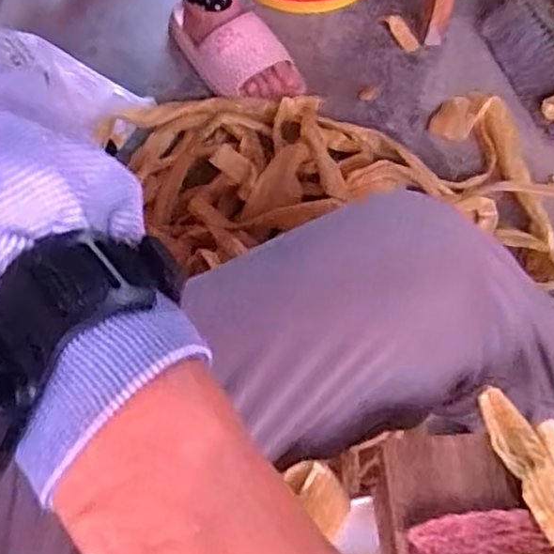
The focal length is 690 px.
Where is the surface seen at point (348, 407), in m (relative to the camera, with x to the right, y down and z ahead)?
(0.038, 0.067, 0.385)

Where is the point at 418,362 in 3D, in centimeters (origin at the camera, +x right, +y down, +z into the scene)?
(7.4, 4.3, 38.0)

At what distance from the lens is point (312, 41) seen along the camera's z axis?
0.946m

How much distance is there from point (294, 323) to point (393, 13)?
0.763 metres

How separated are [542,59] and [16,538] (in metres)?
0.823

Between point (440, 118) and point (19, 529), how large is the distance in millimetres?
692

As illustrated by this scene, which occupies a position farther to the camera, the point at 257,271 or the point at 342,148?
the point at 342,148

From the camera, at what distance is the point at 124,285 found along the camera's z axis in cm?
20.0

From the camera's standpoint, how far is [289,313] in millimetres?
372

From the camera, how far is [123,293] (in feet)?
0.651

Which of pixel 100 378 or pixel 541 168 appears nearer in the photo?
pixel 100 378

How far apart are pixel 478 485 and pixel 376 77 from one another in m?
0.683

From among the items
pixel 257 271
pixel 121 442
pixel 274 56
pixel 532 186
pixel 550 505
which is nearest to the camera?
pixel 121 442

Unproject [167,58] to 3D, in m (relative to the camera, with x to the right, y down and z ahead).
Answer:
(-0.160, -0.317, 0.960)

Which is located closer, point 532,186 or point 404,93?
point 532,186

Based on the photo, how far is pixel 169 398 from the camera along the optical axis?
181mm

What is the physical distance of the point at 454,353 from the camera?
0.383m

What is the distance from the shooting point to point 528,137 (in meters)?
0.854

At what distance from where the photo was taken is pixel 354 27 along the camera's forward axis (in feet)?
3.200

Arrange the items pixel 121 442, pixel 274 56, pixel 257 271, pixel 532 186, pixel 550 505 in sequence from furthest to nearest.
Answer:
pixel 274 56, pixel 532 186, pixel 257 271, pixel 550 505, pixel 121 442

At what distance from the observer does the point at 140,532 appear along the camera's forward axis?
0.172 metres

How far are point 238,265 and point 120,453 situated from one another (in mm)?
215

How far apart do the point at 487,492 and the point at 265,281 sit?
147 millimetres
